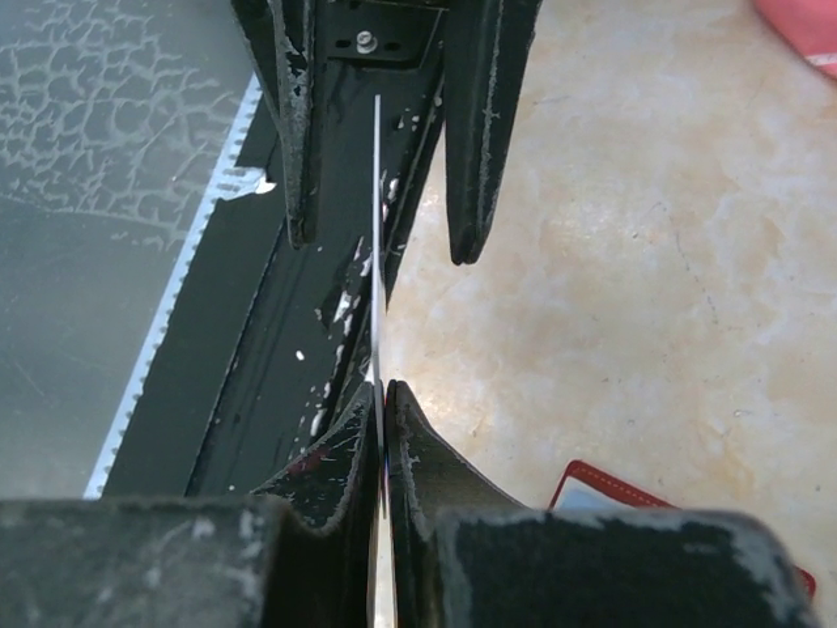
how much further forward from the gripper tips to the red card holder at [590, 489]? The axial distance from the jaws to the red card holder is 0.9 inches.
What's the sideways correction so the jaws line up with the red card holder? The left/right displacement of the red card holder relative to the tool tip is 3.5 inches to the right.
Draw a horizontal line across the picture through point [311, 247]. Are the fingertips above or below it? In the picture, the fingertips are below point [311, 247].
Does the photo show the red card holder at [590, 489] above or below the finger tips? The red card holder at [590, 489] appears below the finger tips in the photo.
